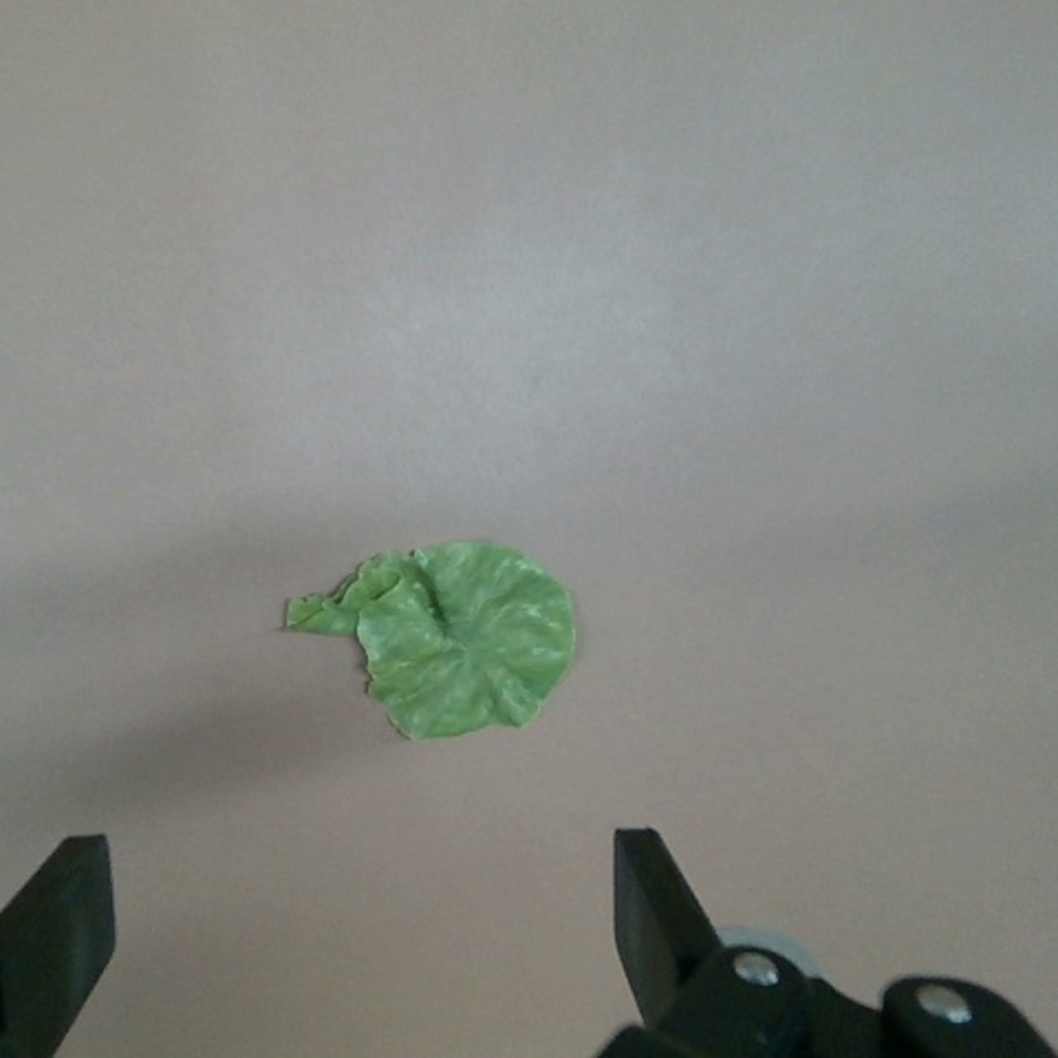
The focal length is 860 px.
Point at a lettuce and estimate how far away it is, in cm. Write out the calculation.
Location: (455, 640)
Edge pixels: (419, 550), (448, 737)
Size in pixels = sqrt((448 - 419)**2 + (737 - 550)**2) = 189 px
True size ~ 10.3 cm
Distance from the camera = focal length * true size / size in pixels = 860 * 10.3 / 189 = 46.9 cm
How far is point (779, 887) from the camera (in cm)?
48.6
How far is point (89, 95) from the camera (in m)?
0.405
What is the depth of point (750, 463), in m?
0.447
